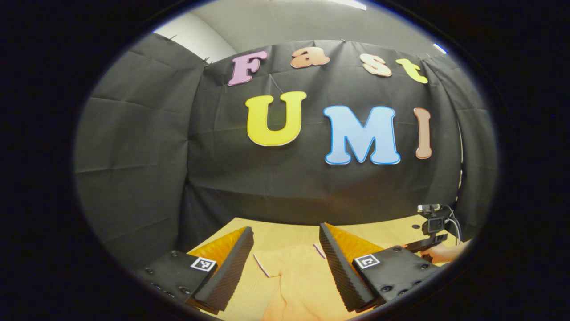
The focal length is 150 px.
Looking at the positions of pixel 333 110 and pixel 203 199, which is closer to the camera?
pixel 333 110

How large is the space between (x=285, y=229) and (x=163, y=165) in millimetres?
918

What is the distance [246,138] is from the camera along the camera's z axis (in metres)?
0.789

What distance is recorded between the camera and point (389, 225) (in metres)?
0.565

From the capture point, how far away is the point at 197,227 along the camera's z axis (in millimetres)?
889

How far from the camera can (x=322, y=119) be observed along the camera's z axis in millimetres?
695

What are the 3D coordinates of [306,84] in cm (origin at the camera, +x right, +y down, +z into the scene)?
(13.1, -55.9, 74.7)

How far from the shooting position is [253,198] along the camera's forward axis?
767 mm

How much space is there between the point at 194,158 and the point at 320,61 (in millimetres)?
1204

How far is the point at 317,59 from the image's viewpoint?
0.744 meters

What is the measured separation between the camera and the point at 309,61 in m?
0.762

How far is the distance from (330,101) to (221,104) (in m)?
0.743

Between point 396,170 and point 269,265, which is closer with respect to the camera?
point 269,265

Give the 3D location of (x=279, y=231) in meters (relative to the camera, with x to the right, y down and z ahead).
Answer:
(-0.028, 0.385, 0.658)

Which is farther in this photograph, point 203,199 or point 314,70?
point 203,199

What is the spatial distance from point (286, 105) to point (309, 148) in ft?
1.052

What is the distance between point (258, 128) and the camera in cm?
78.4

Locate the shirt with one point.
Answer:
[298, 281]
